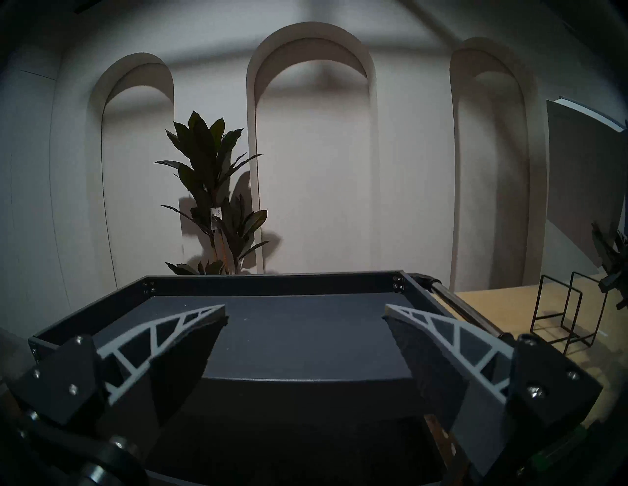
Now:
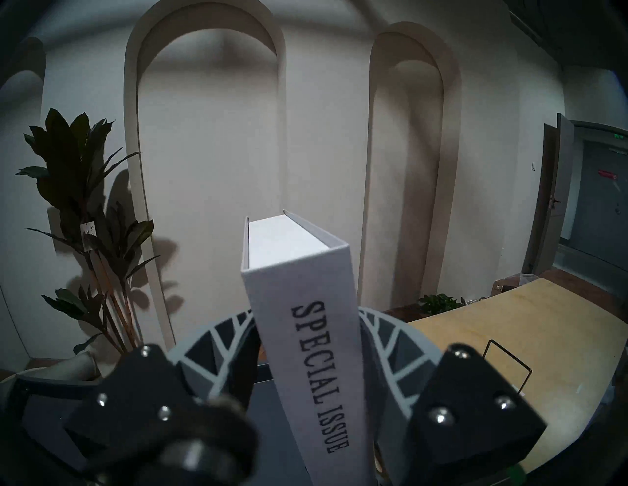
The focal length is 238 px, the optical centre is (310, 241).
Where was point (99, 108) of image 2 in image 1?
[228, 122]
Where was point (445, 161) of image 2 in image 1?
[535, 165]
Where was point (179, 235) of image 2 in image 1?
[283, 229]
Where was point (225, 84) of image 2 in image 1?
[325, 105]
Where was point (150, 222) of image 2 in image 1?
[264, 211]
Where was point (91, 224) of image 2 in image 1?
[219, 209]
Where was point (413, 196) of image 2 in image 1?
[506, 201]
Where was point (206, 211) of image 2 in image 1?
[307, 210]
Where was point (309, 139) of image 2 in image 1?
[398, 144]
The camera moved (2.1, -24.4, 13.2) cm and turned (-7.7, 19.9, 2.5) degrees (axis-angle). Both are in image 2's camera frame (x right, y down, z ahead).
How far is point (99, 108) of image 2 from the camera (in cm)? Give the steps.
In image 1: (228, 122)
Lens distortion: too large to triangulate
Depth by eye ≈ 91.0 cm
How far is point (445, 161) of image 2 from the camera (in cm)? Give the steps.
In image 1: (535, 165)
Lens distortion: too large to triangulate
Depth by eye ≈ 176.6 cm
